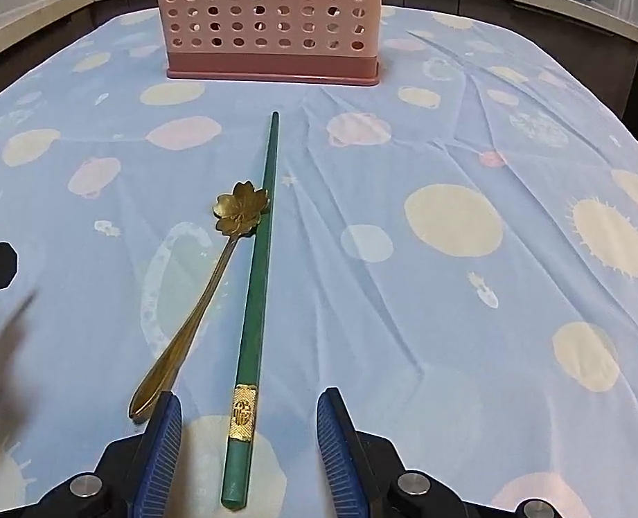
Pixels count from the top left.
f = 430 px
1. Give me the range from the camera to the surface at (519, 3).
74.3 cm
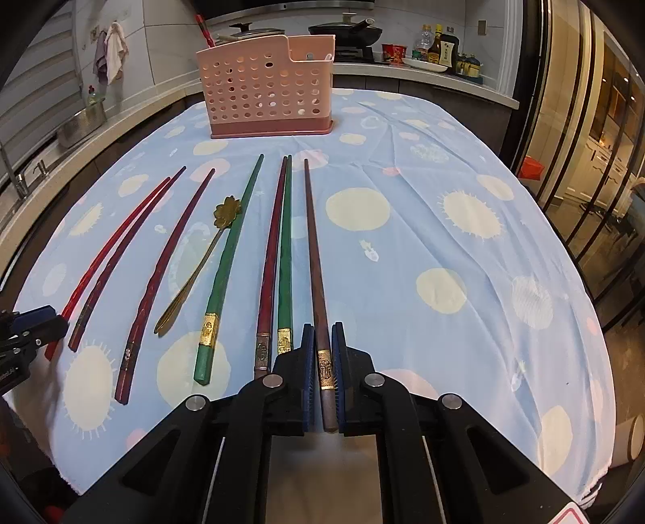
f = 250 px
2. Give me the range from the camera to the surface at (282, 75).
23.7 cm
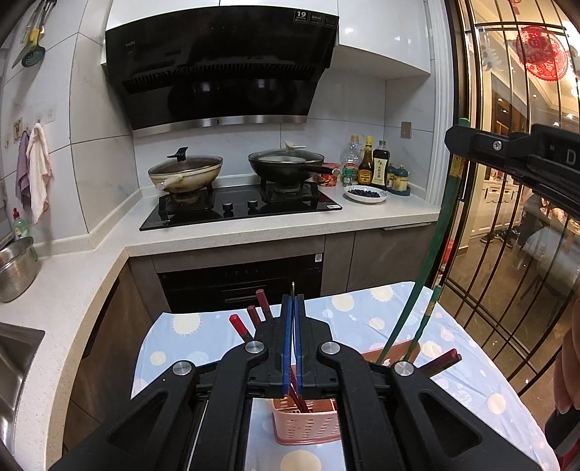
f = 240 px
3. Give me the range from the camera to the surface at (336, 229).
79.4 cm
